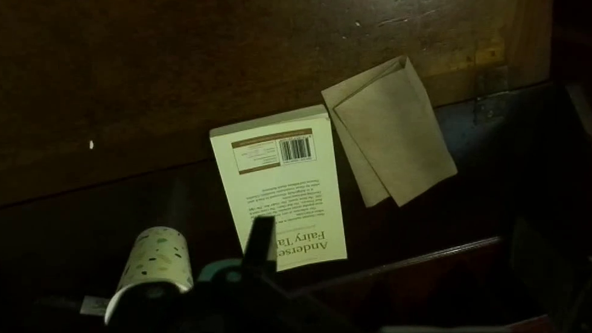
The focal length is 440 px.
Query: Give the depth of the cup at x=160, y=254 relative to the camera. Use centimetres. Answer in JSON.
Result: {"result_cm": 46.4}
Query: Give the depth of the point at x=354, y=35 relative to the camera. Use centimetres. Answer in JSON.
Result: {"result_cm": 47.4}
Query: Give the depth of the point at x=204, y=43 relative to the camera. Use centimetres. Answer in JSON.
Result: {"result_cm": 45.4}
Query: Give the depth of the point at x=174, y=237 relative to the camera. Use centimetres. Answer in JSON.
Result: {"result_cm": 51.1}
